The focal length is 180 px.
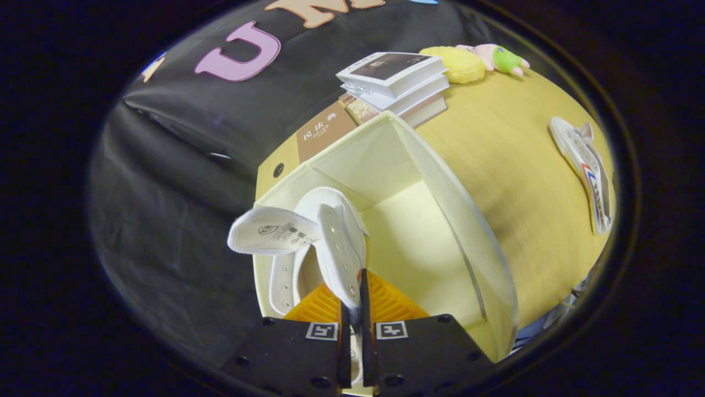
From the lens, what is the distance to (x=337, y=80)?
555mm

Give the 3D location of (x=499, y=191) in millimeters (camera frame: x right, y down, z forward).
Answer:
(211, -24, 204)

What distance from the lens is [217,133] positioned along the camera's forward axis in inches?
21.45

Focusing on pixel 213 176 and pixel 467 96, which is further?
pixel 213 176

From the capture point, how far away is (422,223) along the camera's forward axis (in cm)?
25.3

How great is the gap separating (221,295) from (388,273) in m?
0.597

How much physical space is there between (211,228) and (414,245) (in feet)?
2.329

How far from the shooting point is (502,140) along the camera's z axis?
0.714 ft

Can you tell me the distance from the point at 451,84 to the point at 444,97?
8.1 centimetres

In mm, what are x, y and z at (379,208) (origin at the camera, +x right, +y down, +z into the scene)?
(39, 5, 299)

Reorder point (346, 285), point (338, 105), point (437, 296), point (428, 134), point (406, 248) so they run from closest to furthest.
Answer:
point (346, 285) < point (437, 296) < point (406, 248) < point (428, 134) < point (338, 105)

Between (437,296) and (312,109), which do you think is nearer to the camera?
(437,296)

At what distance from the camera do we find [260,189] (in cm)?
59.8

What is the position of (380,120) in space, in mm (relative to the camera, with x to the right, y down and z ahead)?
(22, -88, 145)

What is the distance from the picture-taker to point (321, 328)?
0.063 metres

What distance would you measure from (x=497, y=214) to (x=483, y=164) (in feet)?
0.312

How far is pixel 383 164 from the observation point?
0.207 m

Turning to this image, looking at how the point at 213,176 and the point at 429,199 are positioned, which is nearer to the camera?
the point at 429,199

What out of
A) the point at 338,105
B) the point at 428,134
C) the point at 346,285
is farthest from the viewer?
the point at 338,105

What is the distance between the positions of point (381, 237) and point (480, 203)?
0.165m

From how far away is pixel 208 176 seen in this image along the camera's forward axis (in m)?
0.580

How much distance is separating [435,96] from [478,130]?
114 mm

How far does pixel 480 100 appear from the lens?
0.256 meters
